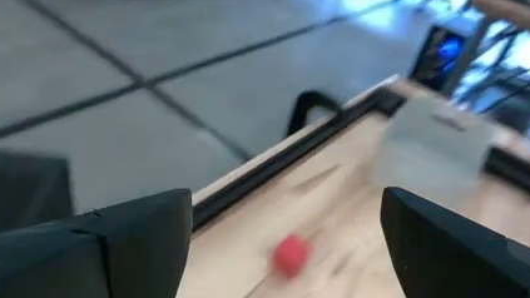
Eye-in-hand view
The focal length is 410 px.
Q: Which way is the red cube from the hand, and how far along each of the hand's axes?
A: Right 1.2 inches, then down 8.6 inches, then forward 10.9 inches.
